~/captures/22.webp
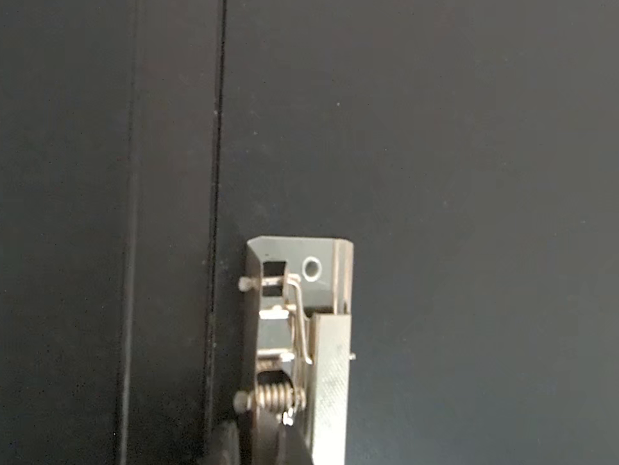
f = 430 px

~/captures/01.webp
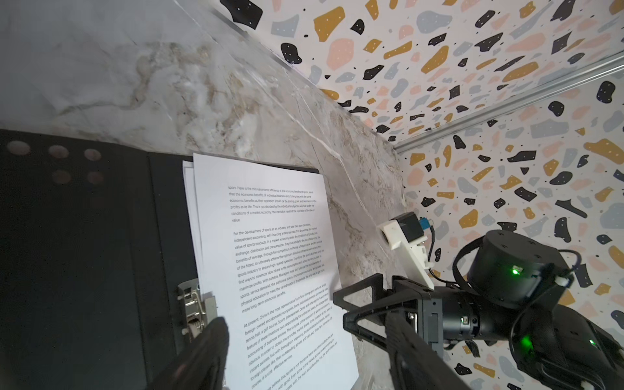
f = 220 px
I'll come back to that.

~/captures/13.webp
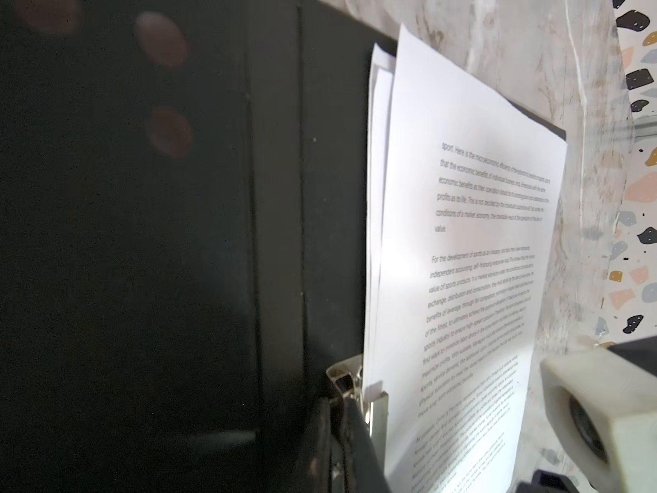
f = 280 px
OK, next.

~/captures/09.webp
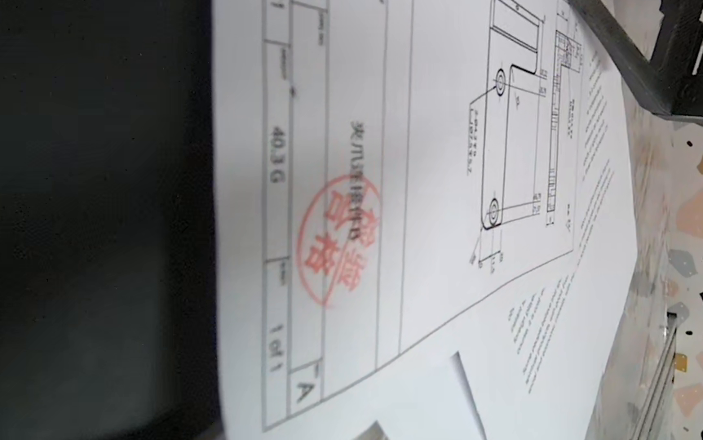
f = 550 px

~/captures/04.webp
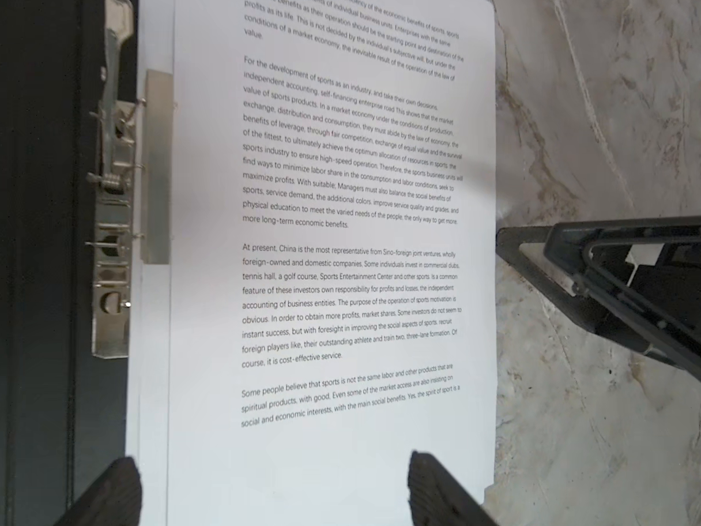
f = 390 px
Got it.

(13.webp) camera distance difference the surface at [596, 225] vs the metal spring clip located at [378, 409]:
28.1 cm
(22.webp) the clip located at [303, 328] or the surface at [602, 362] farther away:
the surface at [602, 362]
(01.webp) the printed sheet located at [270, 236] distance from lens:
25.7 cm
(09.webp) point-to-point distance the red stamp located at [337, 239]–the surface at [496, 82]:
7.7 cm
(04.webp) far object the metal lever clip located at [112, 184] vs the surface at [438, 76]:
the surface at [438, 76]
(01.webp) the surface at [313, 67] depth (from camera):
41.4 cm
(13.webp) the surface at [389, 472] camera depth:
12.0 cm
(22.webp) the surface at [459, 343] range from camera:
12.8 cm
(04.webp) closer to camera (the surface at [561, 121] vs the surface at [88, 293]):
the surface at [88, 293]
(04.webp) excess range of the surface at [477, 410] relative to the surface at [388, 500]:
4.4 cm
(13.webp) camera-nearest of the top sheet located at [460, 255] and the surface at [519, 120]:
the top sheet located at [460, 255]
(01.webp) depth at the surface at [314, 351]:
27.4 cm
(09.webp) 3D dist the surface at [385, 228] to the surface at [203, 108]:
5.2 cm
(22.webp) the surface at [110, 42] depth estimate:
7.8 cm
